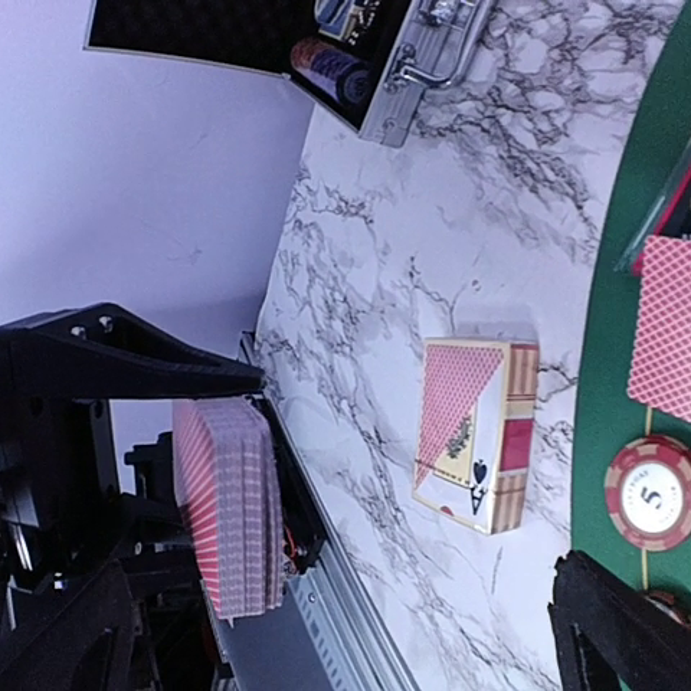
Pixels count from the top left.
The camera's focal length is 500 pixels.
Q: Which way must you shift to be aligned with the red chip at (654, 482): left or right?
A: Right
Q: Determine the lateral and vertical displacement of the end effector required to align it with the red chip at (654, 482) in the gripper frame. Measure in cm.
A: 11.2 centimetres to the right, 2.3 centimetres down
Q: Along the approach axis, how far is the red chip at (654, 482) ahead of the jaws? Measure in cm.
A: 4.9 centimetres
